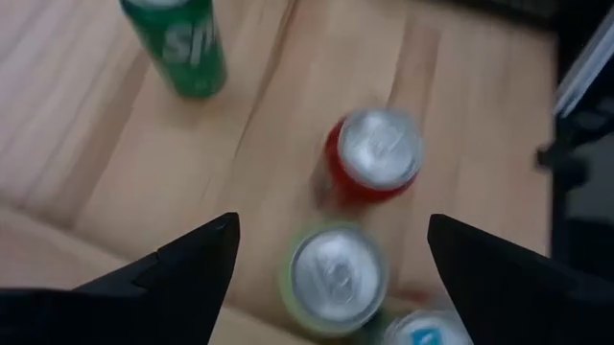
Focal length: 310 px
In a mirrored copy of the camera image, which side of the red can at (369, 164) would the green can at (174, 23) appear on: right or left?
=> right
If a robot used the green can at (174, 23)'s position as its estimate of where the red can at (369, 164) is, which way would that estimate be off in the image, left or right?
=> left
After a quarter turn clockwise of the image, which of the green can at (174, 23) or the red can at (369, 164) lies closer to the left edge?
=> the red can
